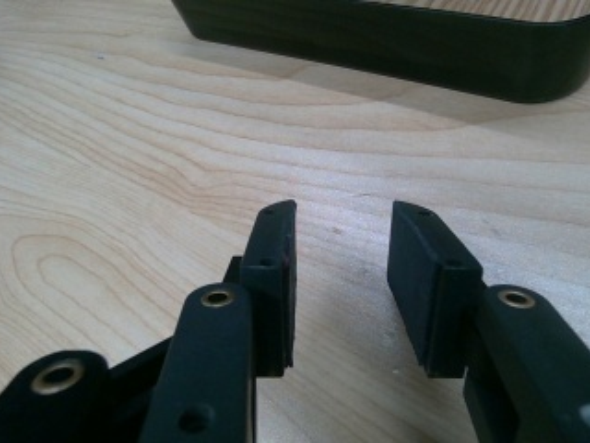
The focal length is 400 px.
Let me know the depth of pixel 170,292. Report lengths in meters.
0.138 meters.
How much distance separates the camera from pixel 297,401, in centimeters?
10.8 centimeters.
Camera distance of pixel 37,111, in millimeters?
230 millimeters.
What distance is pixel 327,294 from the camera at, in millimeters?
121 millimeters.
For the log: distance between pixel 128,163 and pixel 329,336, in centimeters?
12.2 centimeters.
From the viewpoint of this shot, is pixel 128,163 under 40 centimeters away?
Yes.
